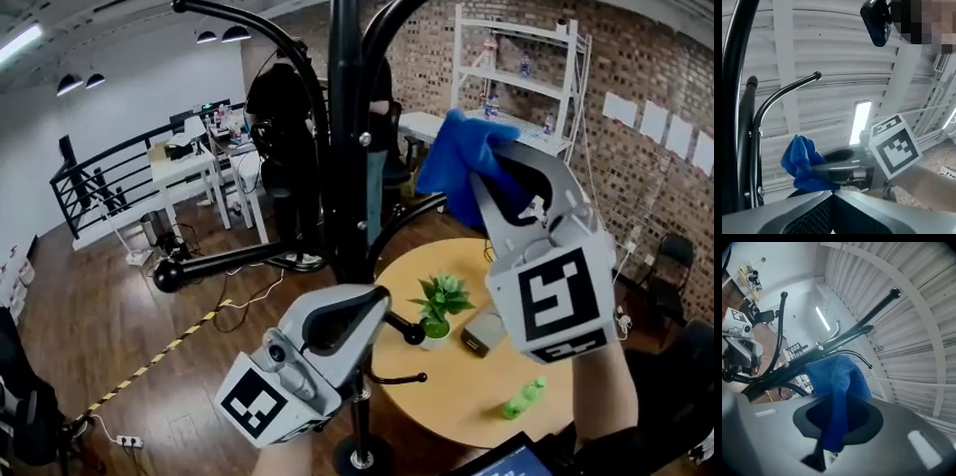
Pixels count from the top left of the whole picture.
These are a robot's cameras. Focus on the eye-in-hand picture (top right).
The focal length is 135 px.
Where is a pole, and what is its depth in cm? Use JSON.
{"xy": [730, 130], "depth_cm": 7.2}
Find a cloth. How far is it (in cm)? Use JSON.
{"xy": [801, 161], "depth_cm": 21.5}
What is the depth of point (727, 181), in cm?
7.1
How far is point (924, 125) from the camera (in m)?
3.57
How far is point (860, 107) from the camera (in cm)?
146.1
